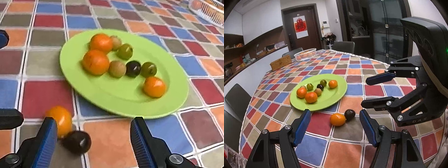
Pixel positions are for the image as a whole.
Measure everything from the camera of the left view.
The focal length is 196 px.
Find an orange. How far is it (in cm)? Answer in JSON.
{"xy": [61, 118], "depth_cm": 20.4}
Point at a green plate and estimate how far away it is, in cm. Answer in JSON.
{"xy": [122, 101], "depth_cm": 25.9}
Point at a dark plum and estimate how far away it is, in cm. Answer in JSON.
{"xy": [77, 141], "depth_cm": 19.0}
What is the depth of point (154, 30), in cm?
49.5
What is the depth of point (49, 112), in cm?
20.8
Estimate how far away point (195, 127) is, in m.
0.257
